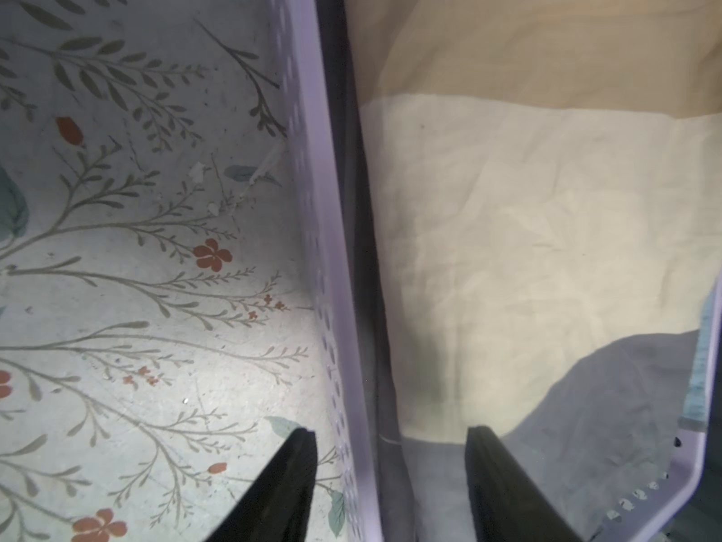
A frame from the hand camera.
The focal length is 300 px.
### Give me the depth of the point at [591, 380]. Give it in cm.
13.4 cm or so.

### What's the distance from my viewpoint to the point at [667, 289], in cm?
13.3 cm.

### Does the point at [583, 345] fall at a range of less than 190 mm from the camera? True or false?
true

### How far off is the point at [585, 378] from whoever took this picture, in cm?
The camera is 13.2 cm from the point at [585, 378].

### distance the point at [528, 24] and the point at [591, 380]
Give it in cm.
That's roughly 14.1 cm.

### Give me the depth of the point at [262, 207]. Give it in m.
About 0.148 m from the camera.

